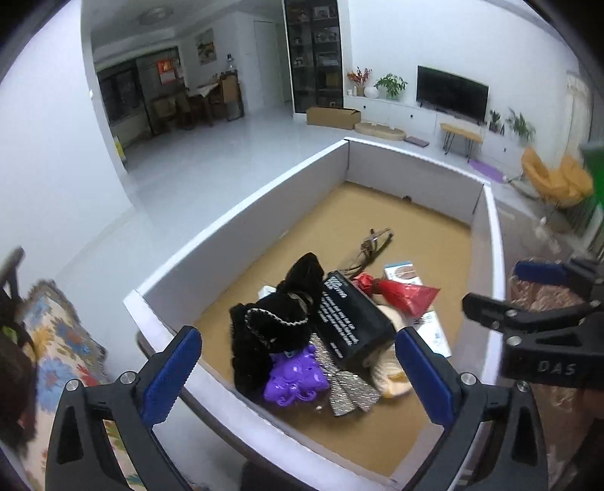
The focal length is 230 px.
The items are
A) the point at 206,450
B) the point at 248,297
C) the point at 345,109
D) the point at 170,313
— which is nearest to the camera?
the point at 170,313

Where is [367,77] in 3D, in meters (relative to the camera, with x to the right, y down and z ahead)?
(0.943, -2.393, 2.160)

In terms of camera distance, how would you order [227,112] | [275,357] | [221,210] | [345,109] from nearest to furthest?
[275,357], [221,210], [345,109], [227,112]

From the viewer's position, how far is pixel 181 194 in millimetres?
1711

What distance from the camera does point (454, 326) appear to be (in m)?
0.23

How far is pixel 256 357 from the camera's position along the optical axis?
174 mm

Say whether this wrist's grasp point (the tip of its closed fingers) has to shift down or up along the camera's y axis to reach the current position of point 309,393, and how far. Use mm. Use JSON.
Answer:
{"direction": "down", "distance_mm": 66}

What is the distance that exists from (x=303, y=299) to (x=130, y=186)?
9.271ft

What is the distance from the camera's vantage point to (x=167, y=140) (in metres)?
3.12

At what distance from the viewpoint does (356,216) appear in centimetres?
39.3

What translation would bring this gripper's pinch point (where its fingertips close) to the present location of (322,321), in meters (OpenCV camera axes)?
(0.026, 0.020, 0.079)

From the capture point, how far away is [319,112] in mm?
2486

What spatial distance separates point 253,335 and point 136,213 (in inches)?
78.48

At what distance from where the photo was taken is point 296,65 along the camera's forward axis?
2.44 m

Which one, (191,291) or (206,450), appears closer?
(191,291)

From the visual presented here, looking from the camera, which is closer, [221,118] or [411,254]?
[411,254]

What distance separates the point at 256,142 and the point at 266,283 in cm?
257.9

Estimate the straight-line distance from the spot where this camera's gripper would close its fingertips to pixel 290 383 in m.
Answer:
0.06

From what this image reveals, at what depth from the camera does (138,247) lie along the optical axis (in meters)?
1.29

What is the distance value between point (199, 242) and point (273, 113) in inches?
160.88

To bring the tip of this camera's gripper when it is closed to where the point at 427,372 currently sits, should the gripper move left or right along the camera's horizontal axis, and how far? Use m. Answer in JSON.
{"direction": "right", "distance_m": 0.050}

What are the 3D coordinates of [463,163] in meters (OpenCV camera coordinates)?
(1.798, -1.068, 1.814)

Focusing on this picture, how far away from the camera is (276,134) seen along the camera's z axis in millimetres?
2521

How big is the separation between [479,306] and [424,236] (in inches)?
10.74

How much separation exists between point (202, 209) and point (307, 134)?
1664 millimetres

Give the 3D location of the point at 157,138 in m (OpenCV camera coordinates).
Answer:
(-2.605, -2.360, 3.345)

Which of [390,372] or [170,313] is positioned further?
[170,313]
